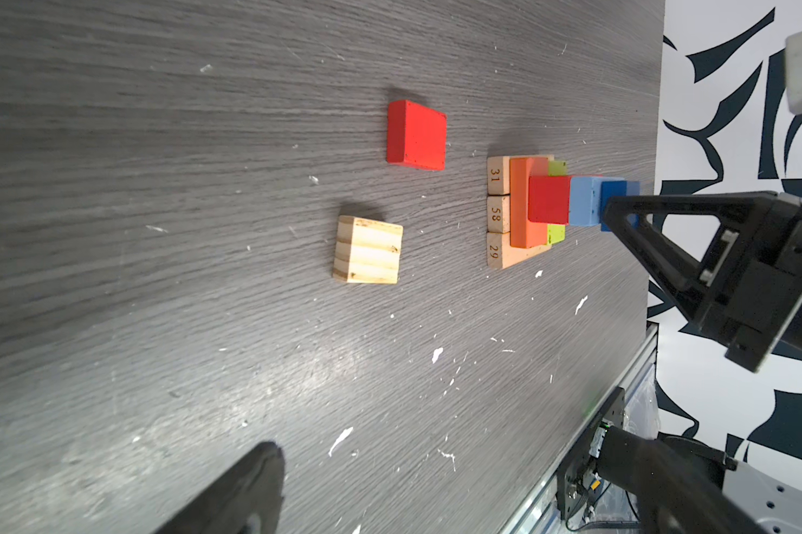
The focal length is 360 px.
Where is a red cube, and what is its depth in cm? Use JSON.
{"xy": [414, 123], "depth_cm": 18.7}
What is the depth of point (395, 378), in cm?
21.6
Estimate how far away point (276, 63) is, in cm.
14.9
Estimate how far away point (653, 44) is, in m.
0.524
